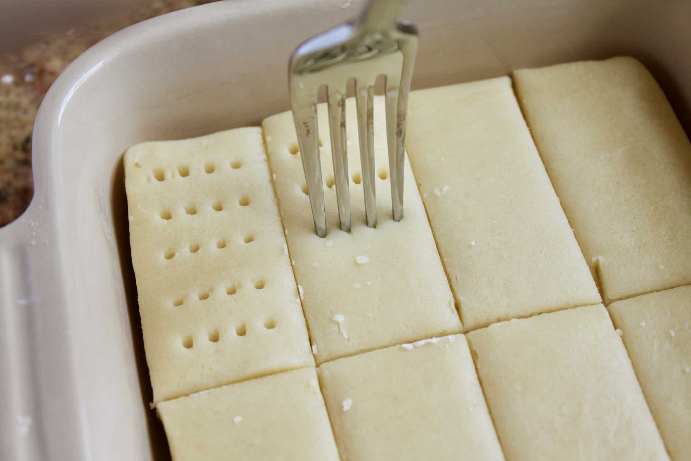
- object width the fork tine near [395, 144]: 3 millimeters.
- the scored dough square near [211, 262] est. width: 35 millimeters.
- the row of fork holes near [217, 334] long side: 22 millimeters.
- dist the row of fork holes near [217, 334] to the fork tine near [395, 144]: 59 millimeters.
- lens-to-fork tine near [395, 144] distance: 202 millimeters.
